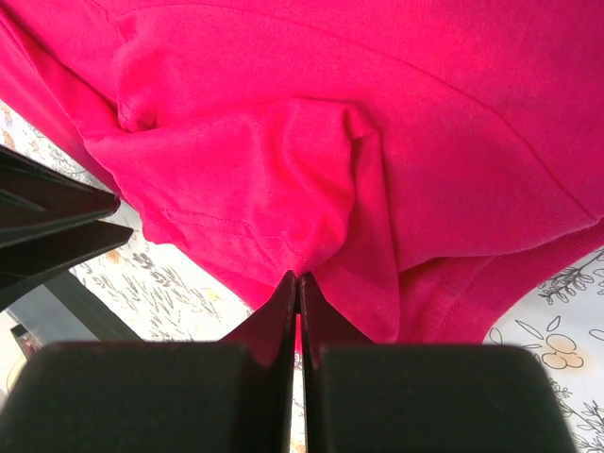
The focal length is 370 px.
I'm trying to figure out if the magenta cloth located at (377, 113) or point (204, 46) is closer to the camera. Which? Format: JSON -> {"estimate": "magenta cloth located at (377, 113)"}
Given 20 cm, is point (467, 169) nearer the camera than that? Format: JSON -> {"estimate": true}
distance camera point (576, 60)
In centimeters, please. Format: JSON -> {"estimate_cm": 9.3}
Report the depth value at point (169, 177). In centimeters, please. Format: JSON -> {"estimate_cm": 19.3}
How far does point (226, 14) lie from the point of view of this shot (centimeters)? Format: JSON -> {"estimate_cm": 14.2}
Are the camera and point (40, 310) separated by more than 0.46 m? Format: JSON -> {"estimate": true}
